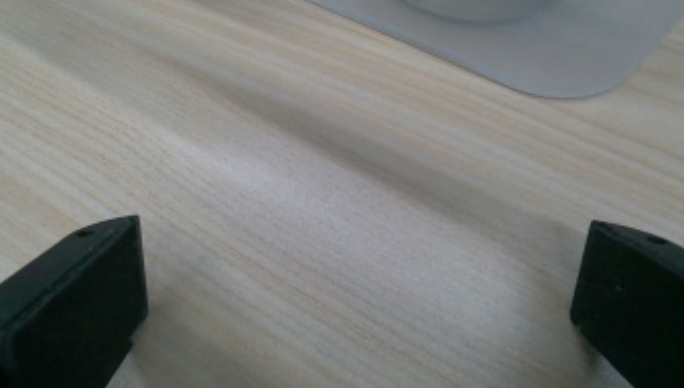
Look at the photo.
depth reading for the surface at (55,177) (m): 0.107
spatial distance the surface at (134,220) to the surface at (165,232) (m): 0.027
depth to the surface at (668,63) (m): 0.136
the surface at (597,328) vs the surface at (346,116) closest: surface at (597,328)
